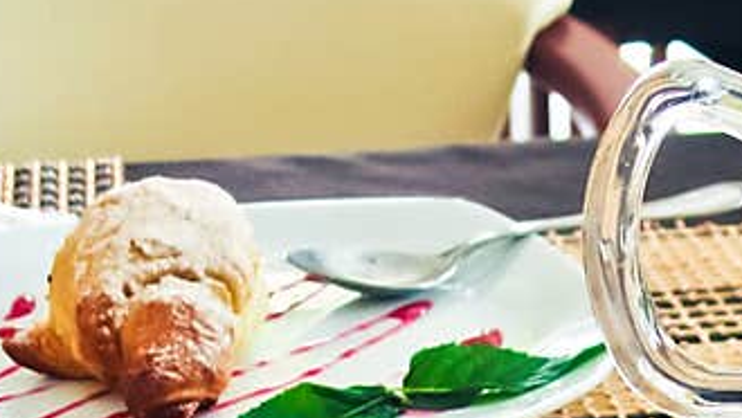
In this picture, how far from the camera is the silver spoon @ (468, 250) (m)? 0.69 metres
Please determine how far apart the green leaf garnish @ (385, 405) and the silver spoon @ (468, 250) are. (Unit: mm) 100 millimetres
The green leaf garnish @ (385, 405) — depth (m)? 0.60 metres
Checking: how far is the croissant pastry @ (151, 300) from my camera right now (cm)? 61 centimetres
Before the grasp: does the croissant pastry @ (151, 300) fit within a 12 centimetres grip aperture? yes
